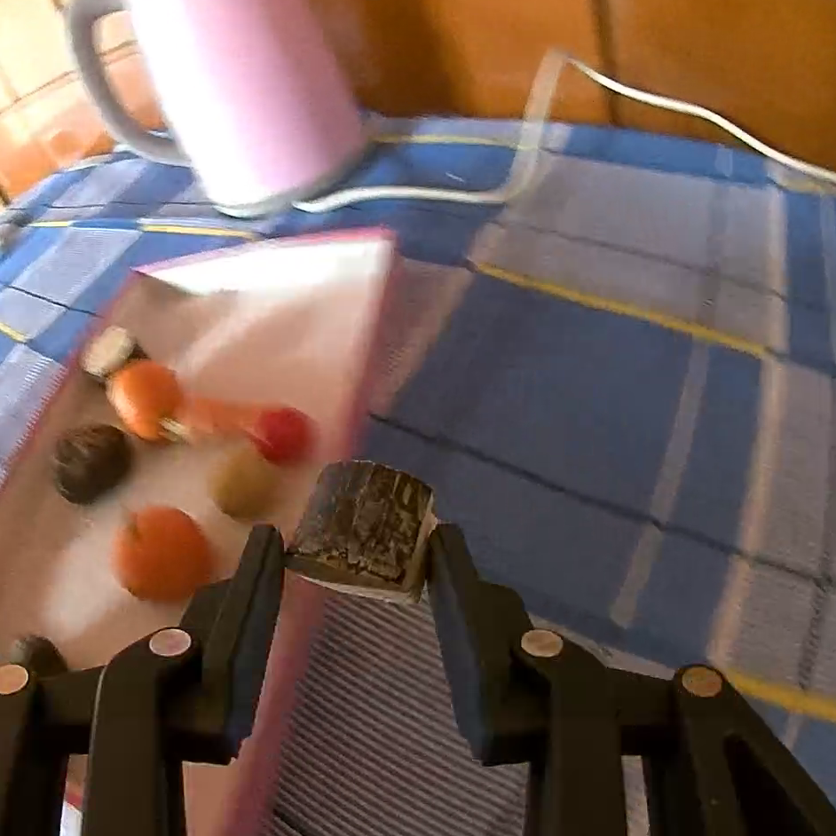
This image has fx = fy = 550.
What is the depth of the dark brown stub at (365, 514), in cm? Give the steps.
True size: about 2.8 cm
Edge pixels: (348, 594), (377, 463)
Apparent size = sqrt((377 - 348)^2 + (594 - 463)^2) = 134 px
Distance = focal length * true size / apparent size = 550 * 2.8 / 134 = 11.5 cm
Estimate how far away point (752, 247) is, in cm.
25.1
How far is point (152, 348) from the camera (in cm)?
32.9
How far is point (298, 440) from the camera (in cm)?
22.4
